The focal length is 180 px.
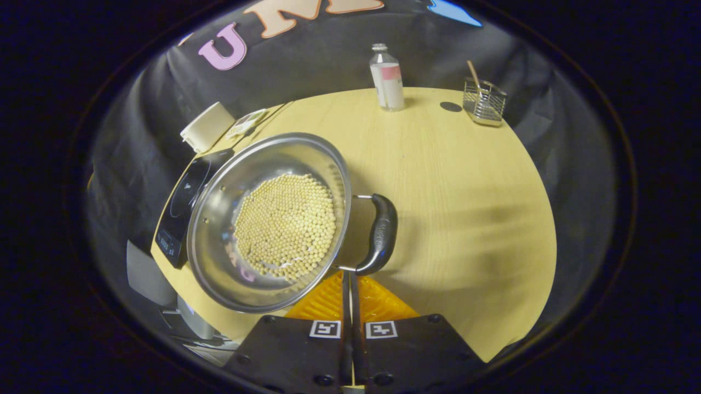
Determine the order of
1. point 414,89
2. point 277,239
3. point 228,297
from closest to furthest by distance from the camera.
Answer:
point 228,297
point 277,239
point 414,89

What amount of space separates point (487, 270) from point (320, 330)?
0.231 meters

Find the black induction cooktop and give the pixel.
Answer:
(183, 210)

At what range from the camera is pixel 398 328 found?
0.060 meters

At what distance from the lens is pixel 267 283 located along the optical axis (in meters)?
0.213

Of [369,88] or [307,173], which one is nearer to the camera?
[307,173]

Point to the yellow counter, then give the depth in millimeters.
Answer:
[465, 191], 237 millimeters

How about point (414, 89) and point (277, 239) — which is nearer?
point (277, 239)

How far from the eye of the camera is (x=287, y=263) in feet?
0.758

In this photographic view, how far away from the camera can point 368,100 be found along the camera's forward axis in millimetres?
421

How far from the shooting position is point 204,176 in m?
0.306

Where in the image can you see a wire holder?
[483,104]

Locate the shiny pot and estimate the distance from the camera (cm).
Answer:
(219, 241), 24.4 cm

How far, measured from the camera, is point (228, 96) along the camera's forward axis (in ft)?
1.519

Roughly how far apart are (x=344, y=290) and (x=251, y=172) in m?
0.295

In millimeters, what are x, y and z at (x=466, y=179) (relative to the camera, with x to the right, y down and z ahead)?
(192, -42, 247)

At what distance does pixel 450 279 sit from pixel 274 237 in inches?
10.58

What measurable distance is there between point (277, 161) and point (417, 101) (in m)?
0.402

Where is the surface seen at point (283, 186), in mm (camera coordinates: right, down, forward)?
(-124, -31, 302)

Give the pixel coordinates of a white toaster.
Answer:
[205, 126]

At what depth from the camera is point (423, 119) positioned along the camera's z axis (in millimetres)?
342

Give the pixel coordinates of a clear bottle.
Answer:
(386, 79)

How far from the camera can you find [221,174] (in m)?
0.263
